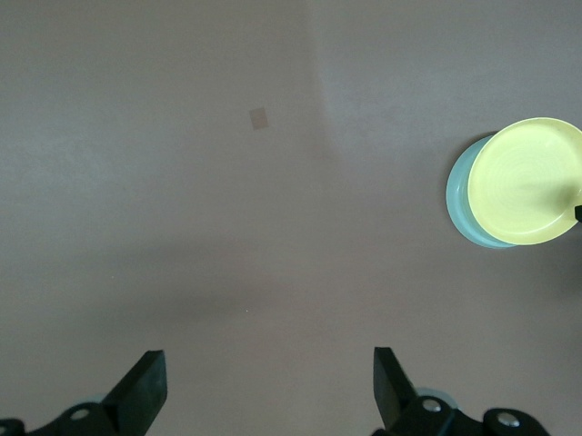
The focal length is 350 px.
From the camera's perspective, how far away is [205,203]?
55.1cm

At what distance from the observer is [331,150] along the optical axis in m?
0.54

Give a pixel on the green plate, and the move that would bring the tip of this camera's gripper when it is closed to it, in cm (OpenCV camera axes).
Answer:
[459,198], offset (25.7, -9.7, 35.8)

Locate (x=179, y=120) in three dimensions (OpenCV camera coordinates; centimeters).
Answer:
(-17.3, -15.4, 53.3)

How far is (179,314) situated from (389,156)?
42.1 cm

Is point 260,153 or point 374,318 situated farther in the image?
point 374,318

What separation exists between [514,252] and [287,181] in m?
0.38

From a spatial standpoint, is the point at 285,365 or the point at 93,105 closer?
the point at 93,105

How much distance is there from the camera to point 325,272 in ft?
1.86

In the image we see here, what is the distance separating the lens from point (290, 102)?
531 millimetres

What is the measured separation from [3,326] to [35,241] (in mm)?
158

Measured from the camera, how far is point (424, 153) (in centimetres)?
54.4

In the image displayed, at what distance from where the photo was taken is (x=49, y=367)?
23.11 inches

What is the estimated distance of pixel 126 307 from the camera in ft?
1.88

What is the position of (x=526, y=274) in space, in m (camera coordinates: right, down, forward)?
(0.380, 0.087, 0.572)

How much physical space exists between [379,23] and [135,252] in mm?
513

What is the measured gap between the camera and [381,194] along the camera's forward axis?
552 mm

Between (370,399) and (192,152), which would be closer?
(192,152)
